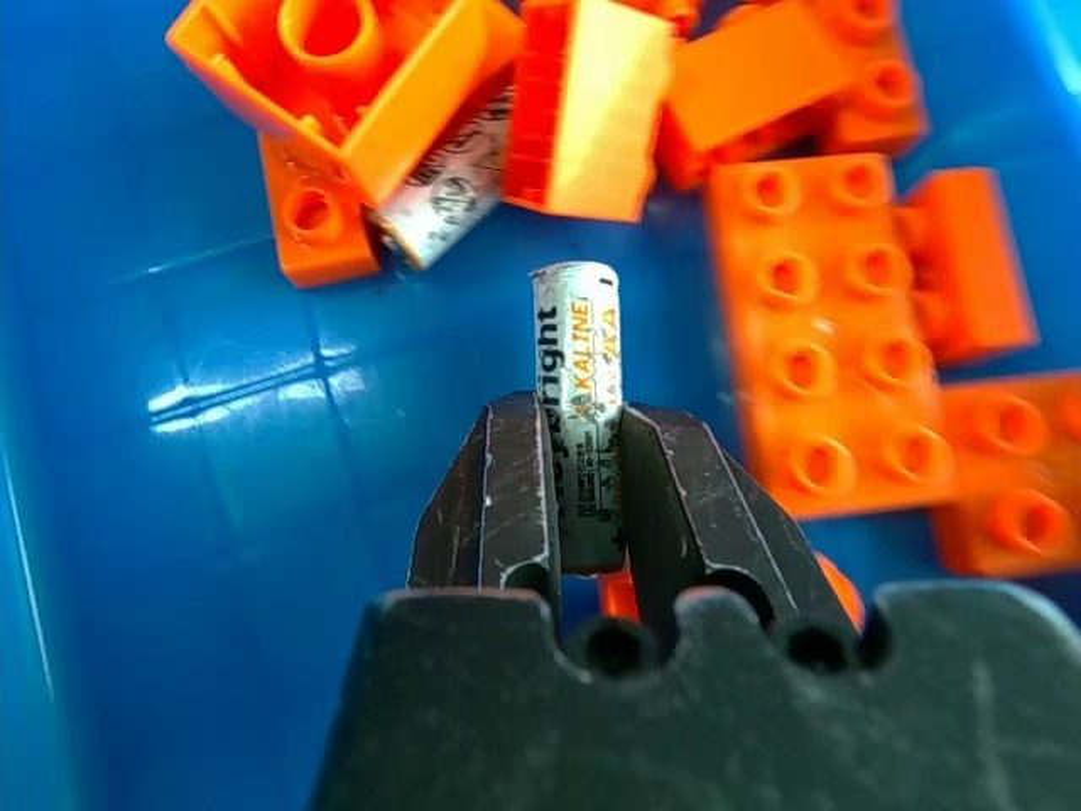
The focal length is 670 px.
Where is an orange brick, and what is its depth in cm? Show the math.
Location: (835, 372)
Edges: (799, 161), (858, 511)
Size in the image = √((858 - 799)² + (511 - 161)²) = 355 px
Real size ≈ 5.8 cm
Distance from the camera = focal length × real size / size in the image = 670 × 5.8 / 355 = 10.9 cm
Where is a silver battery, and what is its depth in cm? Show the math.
Location: (456, 185)
Edges: (389, 245), (505, 140)
Size in the image = √((505 - 389)² + (245 - 140)²) = 156 px
Real size ≈ 2.6 cm
Distance from the camera = focal length × real size / size in the image = 670 × 2.6 / 156 = 11.2 cm
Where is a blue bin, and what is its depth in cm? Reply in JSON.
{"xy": [230, 443], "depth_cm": 11.4}
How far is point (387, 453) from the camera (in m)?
0.114
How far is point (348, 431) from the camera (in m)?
0.116
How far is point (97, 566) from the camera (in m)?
0.105
